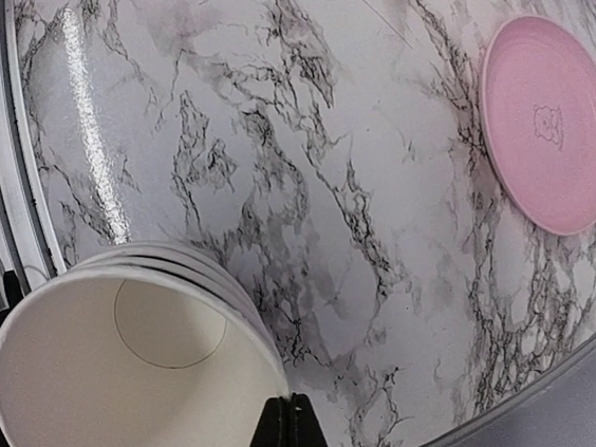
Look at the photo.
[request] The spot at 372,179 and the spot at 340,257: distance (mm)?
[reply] 59 mm
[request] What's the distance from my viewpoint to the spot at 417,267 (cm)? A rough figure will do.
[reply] 26 cm
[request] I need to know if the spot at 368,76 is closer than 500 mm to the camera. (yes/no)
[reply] yes
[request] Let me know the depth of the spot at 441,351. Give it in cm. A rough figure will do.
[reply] 27 cm
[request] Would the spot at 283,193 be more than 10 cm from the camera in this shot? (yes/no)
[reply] yes
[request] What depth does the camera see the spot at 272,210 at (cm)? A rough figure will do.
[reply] 24 cm
